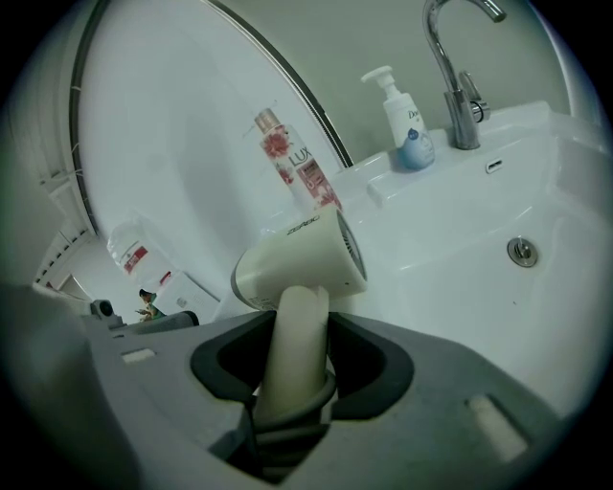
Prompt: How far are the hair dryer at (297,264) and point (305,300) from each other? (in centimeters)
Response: Close to 2.3 centimeters.

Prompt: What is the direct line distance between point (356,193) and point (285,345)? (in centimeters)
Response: Around 27.8 centimeters, point to point.

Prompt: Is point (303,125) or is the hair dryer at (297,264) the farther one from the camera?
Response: It would be point (303,125).

